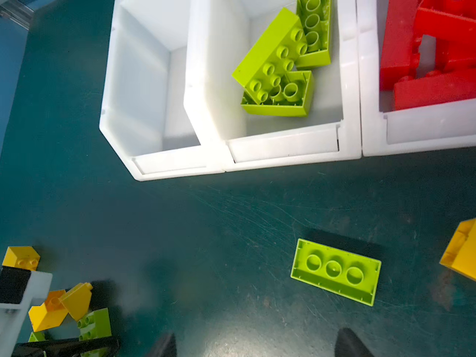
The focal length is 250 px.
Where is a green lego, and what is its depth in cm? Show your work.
Position in the image: (341, 272)
Edges: (330, 291), (341, 250)
Apparent size = sqrt((341 - 330)**2 + (291 - 250)**2) = 42 px
Physical size ~ 3.2 cm
Distance = focal length * physical size / apparent size = 250 * 3.2 / 42 = 19.0 cm
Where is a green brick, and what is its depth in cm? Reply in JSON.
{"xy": [316, 57], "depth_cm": 22.1}
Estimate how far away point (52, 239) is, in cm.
40.5
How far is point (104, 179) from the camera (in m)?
0.363
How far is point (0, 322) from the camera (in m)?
0.228
